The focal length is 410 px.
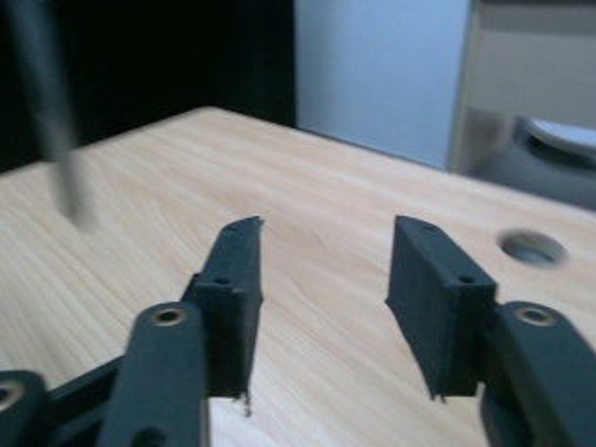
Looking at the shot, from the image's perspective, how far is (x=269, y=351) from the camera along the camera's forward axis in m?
0.255

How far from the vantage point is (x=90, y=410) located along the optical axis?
63 millimetres

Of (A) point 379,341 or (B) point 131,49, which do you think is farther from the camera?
(B) point 131,49

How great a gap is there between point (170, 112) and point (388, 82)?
849 millimetres

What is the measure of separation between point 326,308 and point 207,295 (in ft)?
0.717

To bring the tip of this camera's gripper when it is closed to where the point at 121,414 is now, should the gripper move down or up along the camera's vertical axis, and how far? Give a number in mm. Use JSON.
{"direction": "down", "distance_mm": 17}

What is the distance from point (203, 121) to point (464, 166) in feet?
4.115

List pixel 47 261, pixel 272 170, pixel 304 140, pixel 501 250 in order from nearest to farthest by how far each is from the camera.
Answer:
pixel 501 250
pixel 47 261
pixel 272 170
pixel 304 140

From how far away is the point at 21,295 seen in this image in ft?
1.037

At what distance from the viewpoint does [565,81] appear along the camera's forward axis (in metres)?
1.183

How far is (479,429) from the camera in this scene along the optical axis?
205 mm

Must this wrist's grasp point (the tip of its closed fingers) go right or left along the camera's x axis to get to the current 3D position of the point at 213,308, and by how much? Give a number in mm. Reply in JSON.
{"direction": "left", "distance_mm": 23}

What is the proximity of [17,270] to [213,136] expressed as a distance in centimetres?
31.0

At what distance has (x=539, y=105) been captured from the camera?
1.259 meters

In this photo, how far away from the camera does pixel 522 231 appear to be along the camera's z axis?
0.343 meters

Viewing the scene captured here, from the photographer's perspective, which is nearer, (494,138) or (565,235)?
(565,235)

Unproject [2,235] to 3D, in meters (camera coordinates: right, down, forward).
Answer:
(-0.292, 0.012, 0.394)

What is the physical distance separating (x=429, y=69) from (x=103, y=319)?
1463 millimetres

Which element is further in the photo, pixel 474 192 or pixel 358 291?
pixel 474 192

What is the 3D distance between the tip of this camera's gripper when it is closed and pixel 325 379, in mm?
150

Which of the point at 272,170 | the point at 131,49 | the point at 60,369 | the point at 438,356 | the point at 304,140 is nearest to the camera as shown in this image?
the point at 438,356

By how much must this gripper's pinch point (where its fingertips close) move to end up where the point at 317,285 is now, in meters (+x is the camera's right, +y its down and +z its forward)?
(0.007, 0.040, 0.191)

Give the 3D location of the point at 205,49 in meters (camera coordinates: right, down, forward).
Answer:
(-0.298, -0.564, 1.303)

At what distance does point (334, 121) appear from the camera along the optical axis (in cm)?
185.8

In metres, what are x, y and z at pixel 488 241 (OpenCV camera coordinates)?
(0.158, 0.015, 0.336)

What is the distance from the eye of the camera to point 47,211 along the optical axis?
1.407 ft

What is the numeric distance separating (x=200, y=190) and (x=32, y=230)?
0.169 metres
